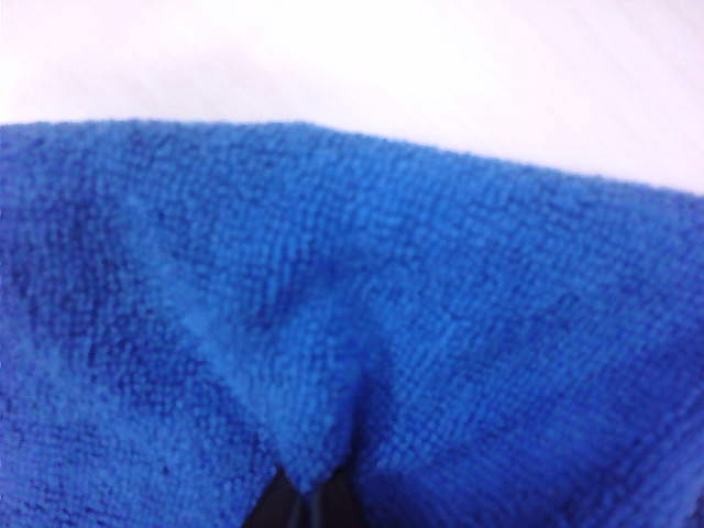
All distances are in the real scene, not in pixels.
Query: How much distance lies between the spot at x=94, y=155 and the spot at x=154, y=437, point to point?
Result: 56 millimetres
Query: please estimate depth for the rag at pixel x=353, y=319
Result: 90 millimetres
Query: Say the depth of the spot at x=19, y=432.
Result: 103 millimetres
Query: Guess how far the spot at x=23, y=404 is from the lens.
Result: 101 millimetres
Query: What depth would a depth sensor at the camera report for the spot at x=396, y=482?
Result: 89 millimetres
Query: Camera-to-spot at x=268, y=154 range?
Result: 84 millimetres
